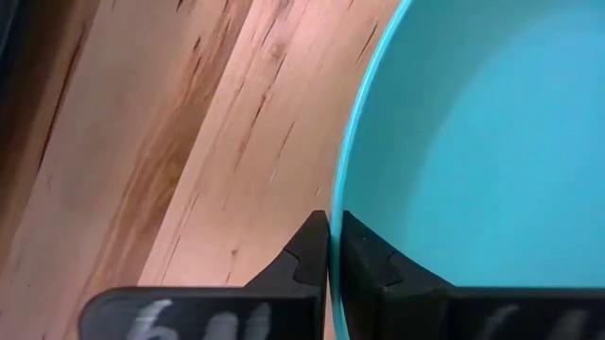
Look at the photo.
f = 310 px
**Question:** Camera-to-pixel <48, 241> range in inches?
**Answer:** Around 4.4 inches

**Question:** Estimate the camera's range to pixel <15, 85>. Measure in inches.
**Answer:** Around 3.8 inches

**Question:** How far is pixel <503, 240> from where the picture was taken in inches?
**Answer:** Around 5.4 inches

